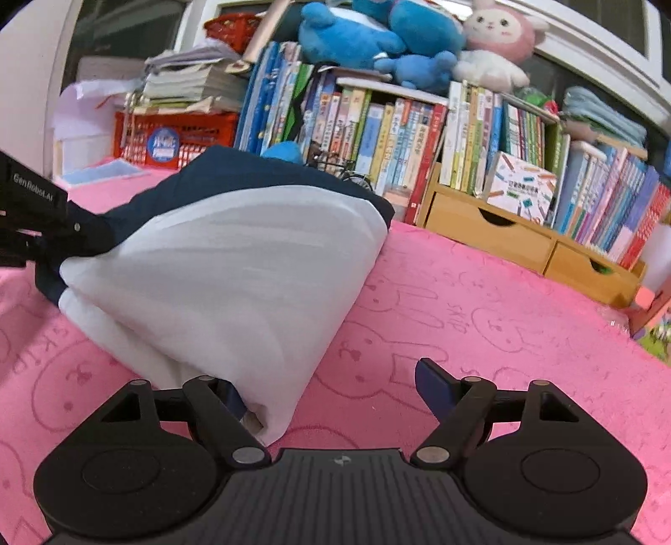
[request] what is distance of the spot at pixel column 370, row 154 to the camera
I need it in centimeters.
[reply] It's 51.8 centimeters away.
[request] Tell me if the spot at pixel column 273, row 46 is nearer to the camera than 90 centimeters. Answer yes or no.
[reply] yes
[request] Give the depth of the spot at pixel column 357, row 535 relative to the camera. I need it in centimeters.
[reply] Close to 3.8 centimeters.
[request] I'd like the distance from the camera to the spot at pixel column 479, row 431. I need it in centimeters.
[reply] Around 6.9 centimeters.
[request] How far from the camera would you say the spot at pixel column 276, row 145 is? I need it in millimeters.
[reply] It's roughly 477 millimeters from the lens.
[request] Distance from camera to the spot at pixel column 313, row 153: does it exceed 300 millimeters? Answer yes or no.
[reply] yes
